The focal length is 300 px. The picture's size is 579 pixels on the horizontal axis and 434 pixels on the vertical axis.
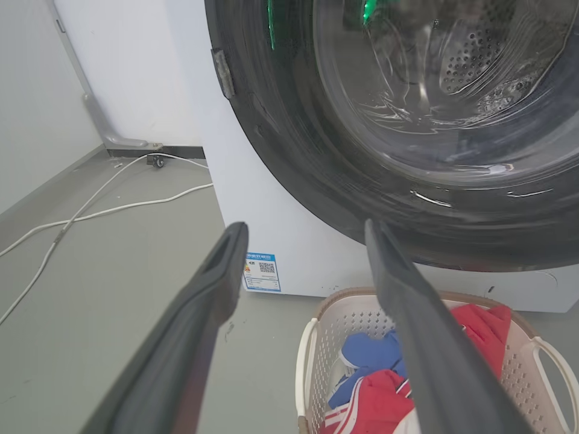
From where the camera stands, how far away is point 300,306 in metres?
0.59

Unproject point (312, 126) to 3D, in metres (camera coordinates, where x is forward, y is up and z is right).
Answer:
(0.327, 0.101, 0.025)

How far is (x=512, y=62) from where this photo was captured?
0.993 ft

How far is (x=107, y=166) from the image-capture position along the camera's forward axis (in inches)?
45.71

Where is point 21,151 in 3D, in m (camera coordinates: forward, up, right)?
(0.861, 0.183, -0.746)

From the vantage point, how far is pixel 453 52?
31.1cm

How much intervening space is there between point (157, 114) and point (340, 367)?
3.289ft

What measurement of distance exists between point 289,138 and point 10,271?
84.9 centimetres

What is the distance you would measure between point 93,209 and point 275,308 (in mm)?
704

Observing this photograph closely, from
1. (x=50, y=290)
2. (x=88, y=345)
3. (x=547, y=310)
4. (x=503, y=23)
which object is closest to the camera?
(x=503, y=23)

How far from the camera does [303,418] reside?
0.31 m

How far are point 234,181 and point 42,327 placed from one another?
55.0cm

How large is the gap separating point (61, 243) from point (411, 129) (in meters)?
0.93

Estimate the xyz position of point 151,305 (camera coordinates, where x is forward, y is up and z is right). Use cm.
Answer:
(64.9, -18.6, -28.9)

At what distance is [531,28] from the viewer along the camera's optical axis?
276 mm

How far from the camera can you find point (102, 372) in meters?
0.55

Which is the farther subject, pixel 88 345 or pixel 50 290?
pixel 50 290

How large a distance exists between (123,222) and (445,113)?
87.0cm

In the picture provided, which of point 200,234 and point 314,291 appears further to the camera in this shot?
point 200,234

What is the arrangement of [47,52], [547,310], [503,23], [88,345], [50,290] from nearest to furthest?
[503,23] → [547,310] → [88,345] → [50,290] → [47,52]

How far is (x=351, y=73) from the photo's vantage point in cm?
33.0

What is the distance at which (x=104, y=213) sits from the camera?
3.047ft

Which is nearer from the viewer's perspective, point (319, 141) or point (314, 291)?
point (319, 141)
